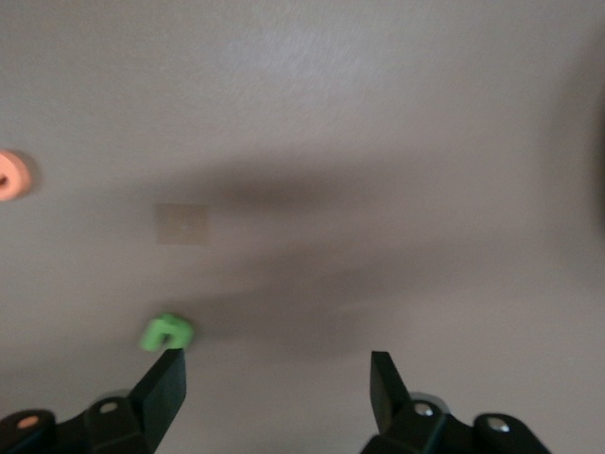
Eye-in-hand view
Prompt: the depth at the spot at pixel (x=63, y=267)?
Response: Roughly 0.212 m.

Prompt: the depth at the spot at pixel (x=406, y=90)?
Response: Roughly 0.191 m.

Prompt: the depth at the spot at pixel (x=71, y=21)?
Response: Roughly 0.179 m.

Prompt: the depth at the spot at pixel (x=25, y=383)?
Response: Roughly 0.232 m.

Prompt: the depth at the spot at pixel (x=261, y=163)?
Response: Roughly 0.199 m.

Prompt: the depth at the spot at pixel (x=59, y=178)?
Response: Roughly 0.198 m.

